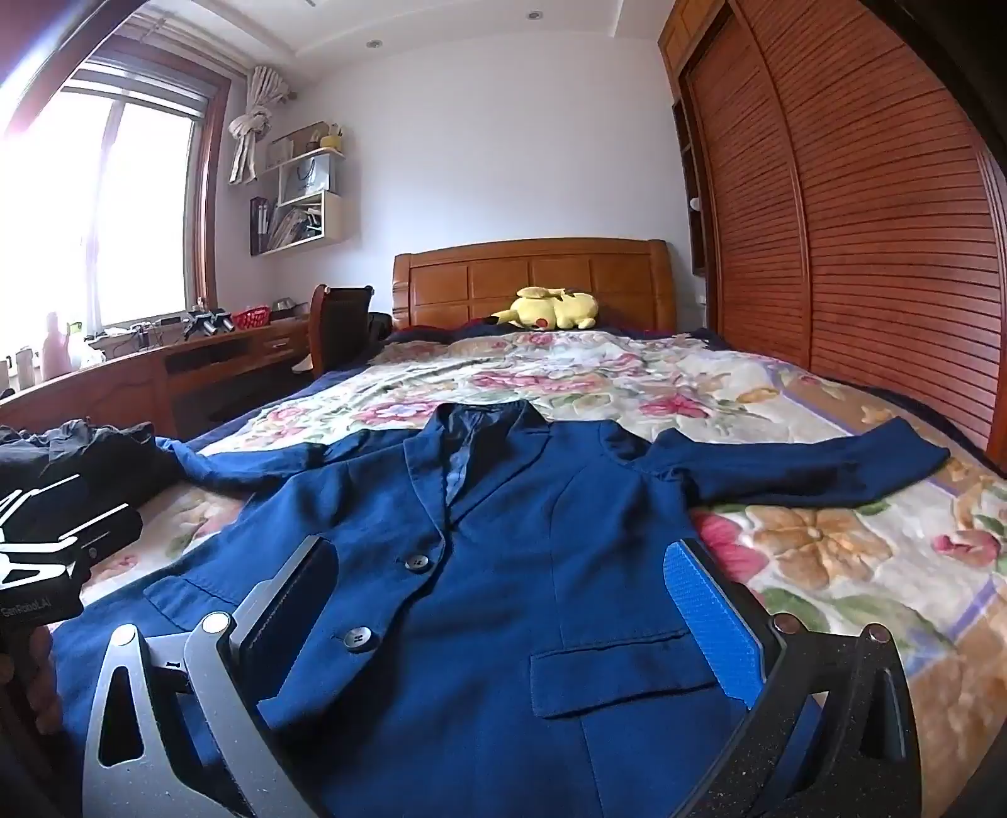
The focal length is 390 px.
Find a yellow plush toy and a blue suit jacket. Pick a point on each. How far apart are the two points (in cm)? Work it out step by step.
Yellow plush toy: at (540, 308), depth ≈ 160.7 cm
Blue suit jacket: at (536, 677), depth ≈ 16.1 cm
Gap in the image plane ≈ 65.9 cm
Depth gap = 160.7 - 16.1 = 144.6 cm
Straight-line distance = sqrt(gap in the image plane^2 + depth gap^2) = sqrt(65.9^2 + 144.6^2) = 158.9 cm
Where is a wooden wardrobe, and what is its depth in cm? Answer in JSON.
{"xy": [788, 183], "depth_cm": 71.1}
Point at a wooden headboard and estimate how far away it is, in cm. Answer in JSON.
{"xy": [449, 288], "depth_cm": 184.1}
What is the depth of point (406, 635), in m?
0.193
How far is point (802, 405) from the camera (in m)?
0.508
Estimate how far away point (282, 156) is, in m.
1.604
